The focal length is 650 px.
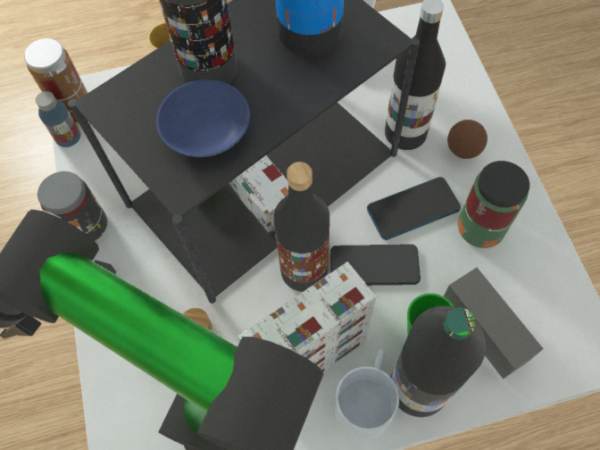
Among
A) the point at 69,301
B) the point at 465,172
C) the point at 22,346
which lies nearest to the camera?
the point at 69,301

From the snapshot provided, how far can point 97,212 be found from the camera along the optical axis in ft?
3.372

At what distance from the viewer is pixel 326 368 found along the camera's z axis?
952mm

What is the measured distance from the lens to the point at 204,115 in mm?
823

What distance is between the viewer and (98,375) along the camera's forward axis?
968mm

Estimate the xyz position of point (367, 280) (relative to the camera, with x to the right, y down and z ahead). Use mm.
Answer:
(106, 88, 1015)

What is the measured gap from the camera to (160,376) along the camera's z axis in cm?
57.1

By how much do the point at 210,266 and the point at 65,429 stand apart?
78.9cm

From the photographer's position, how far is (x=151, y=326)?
579 mm

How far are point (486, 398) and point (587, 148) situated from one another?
118.9 cm

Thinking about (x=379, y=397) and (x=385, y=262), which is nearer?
(x=379, y=397)

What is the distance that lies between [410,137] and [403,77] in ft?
0.475

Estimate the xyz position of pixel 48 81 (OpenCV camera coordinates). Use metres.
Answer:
(-0.410, -0.234, 1.063)

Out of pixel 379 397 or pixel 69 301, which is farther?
pixel 379 397

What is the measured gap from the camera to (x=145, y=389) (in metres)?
0.957

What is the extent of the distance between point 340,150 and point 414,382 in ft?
1.553

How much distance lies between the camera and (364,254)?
3.394 feet

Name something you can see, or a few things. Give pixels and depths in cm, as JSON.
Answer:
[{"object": "bottle", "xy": [302, 231], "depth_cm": 83.9}, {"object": "block", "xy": [495, 322], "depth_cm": 92.3}, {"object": "jar", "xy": [54, 70], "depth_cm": 105.4}]
